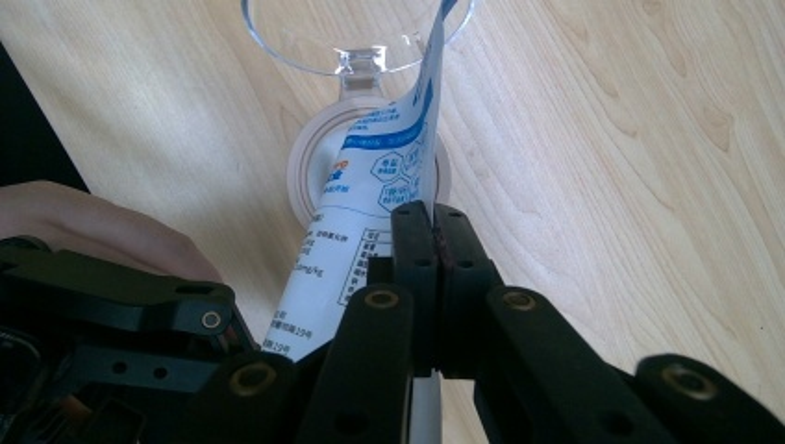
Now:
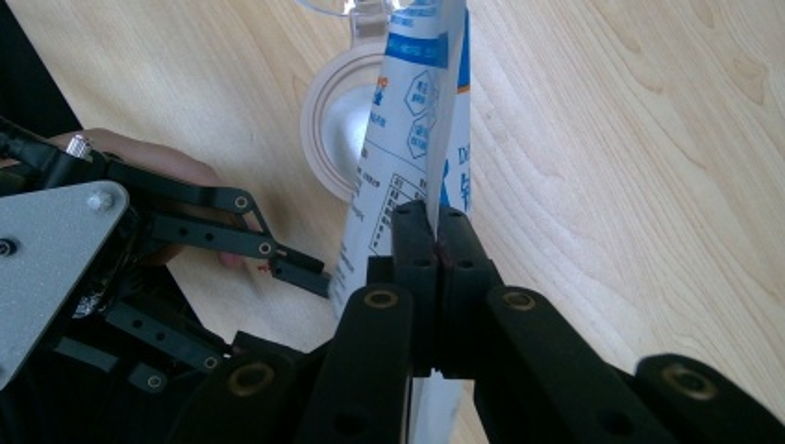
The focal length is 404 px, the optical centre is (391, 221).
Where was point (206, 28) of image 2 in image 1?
[195, 56]
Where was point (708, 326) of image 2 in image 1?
hidden
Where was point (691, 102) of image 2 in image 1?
[663, 147]
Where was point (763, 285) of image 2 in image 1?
[721, 321]
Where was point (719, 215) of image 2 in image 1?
[684, 254]
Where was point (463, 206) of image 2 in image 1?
hidden
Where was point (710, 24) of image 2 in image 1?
[682, 74]
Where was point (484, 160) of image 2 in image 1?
[465, 196]
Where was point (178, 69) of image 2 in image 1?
[166, 95]
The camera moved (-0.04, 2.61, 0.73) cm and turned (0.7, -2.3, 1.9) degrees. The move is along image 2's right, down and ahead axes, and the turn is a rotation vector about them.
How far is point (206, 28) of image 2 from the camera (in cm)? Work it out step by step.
Same point in image 1: (195, 56)
Lens distortion: small
With the camera's turn undone = (195, 56) rotated by (-0.7, 2.3, -1.9) degrees = (210, 71)
Shift in y = 71 - 28 = 43 px
Pixels from centre = 71 - 221 = -150 px
Depth = (focal length × move down - pixels from centre × move ahead) / shift = (404 × 2.61 - (-150) × 0.73) / 43 = (1054.44 - (-109.5)) / 43 = 1163.94 / 43 = 27.1 cm
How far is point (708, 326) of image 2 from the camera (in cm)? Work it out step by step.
Same point in image 1: hidden, so can't triangulate
Depth ≈ 29.0 cm
